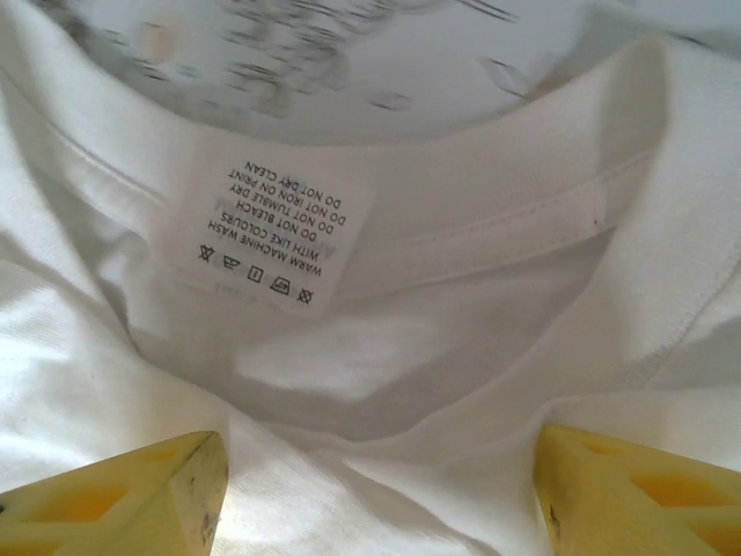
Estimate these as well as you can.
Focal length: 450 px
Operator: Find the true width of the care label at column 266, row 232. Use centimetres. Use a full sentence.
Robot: The breadth of the care label at column 266, row 232 is about 3.9 centimetres.
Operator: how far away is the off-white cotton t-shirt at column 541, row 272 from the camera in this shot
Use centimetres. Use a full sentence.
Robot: The camera sees the off-white cotton t-shirt at column 541, row 272 at a depth of 9.5 centimetres.
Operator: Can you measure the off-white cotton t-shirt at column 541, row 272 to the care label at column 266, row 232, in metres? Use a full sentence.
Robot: Measured in 3D, the distance from the off-white cotton t-shirt at column 541, row 272 to the care label at column 266, row 232 is 0.060 metres.
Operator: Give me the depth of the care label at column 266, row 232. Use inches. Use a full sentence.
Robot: From the lens, the care label at column 266, row 232 is about 4.0 inches away.
